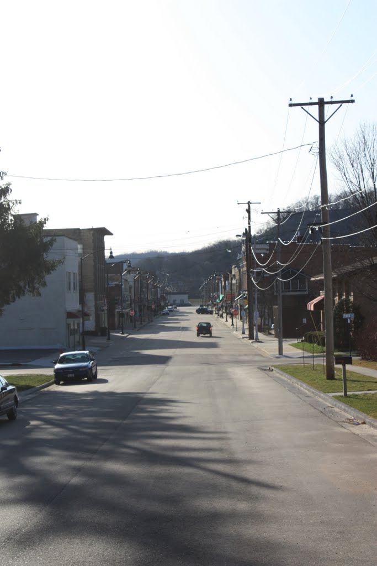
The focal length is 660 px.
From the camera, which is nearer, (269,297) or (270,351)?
(270,351)

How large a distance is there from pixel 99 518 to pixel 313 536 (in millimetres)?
2554

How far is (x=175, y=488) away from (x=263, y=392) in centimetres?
1475

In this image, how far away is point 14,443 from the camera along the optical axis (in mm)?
13984

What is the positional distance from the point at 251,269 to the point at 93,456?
6038 centimetres

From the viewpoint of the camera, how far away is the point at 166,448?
12.7 m

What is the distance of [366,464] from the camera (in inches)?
437

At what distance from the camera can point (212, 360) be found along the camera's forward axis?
140 feet

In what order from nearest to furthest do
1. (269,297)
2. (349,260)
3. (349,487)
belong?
1. (349,487)
2. (349,260)
3. (269,297)

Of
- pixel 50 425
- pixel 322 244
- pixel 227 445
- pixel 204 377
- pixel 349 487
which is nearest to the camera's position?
pixel 349 487

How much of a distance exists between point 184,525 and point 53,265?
82.4 ft

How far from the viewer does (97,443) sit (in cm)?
1370

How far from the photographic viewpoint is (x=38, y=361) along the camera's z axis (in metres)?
46.7

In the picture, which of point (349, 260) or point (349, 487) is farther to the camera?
point (349, 260)

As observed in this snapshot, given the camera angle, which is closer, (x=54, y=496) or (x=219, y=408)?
(x=54, y=496)

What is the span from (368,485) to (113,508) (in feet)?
12.4

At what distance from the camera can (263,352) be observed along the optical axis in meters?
50.9

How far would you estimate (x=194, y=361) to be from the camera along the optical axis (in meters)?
42.8

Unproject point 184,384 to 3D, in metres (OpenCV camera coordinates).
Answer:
(-0.18, 4.20, 27.55)

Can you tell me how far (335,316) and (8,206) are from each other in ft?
86.8

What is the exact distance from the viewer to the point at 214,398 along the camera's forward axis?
21906 mm

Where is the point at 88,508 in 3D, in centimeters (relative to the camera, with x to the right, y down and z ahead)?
(-128, 287, 845)

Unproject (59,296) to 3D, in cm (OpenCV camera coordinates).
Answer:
(-1124, 118, 5806)
